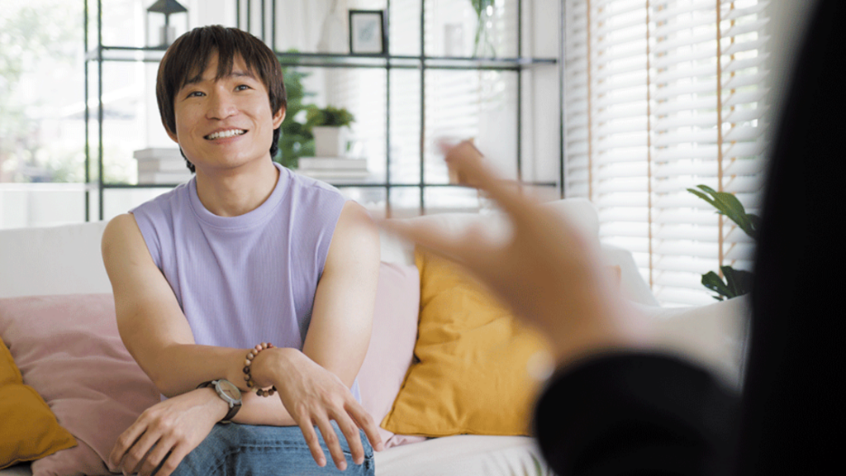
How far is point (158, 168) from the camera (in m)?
2.359
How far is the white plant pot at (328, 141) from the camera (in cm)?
258.2
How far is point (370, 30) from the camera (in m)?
2.746
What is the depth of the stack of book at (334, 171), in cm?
257.2
